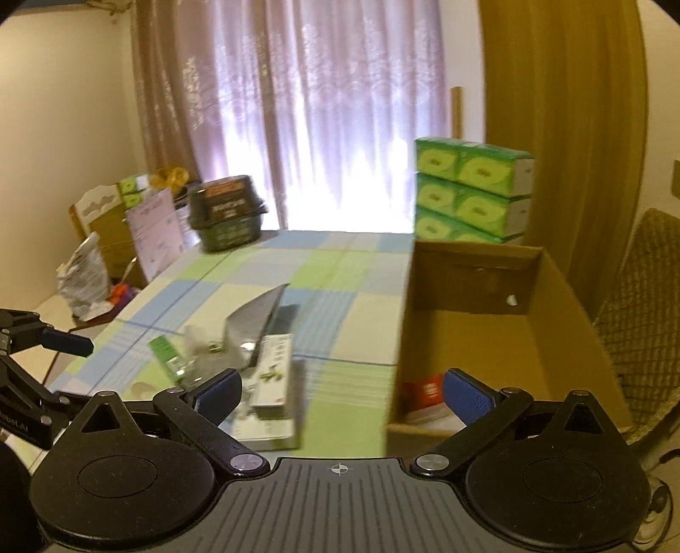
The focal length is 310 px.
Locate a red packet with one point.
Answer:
[425, 389]

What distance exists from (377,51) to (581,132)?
3.560 feet

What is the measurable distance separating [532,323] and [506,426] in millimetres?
476

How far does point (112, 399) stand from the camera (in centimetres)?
6.8

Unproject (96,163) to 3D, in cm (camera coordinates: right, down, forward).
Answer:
(-150.5, -81.1, 142.9)

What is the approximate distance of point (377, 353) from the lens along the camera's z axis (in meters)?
0.459

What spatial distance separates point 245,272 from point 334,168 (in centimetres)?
110.0

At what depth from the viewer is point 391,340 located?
47.8 cm

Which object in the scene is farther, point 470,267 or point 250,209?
point 250,209

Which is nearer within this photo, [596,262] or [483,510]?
[483,510]

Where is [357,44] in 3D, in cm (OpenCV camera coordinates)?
(9.0, -121.0, 119.1)

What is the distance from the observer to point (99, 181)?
147.9 cm

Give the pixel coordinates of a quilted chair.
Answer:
[637,323]

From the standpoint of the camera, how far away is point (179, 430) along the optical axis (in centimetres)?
6.5

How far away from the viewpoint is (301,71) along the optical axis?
4.296 ft

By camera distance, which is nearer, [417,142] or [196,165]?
[417,142]

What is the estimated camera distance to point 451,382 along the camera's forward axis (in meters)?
0.121

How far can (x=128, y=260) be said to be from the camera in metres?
1.188

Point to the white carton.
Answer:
(274, 374)

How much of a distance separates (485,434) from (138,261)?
57.54 inches
